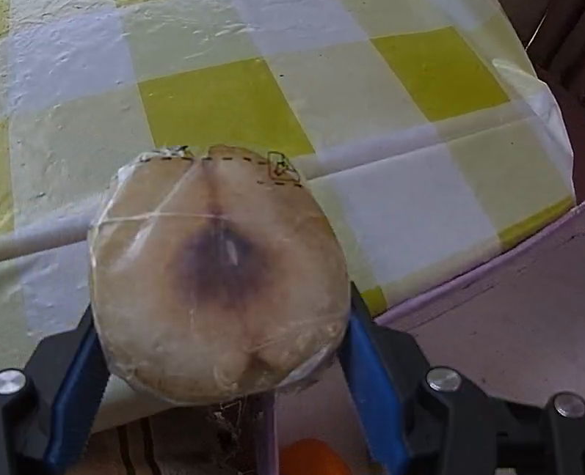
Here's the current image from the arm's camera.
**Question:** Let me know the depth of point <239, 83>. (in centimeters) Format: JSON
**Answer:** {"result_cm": 17.8}

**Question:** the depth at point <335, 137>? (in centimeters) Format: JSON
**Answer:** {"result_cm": 17.4}

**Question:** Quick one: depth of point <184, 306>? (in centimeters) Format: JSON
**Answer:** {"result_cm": 9.1}

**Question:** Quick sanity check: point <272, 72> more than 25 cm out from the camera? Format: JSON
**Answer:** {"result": false}

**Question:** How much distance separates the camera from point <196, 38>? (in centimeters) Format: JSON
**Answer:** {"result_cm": 18.6}

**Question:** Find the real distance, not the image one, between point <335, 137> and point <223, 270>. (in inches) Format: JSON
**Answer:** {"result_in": 3.8}

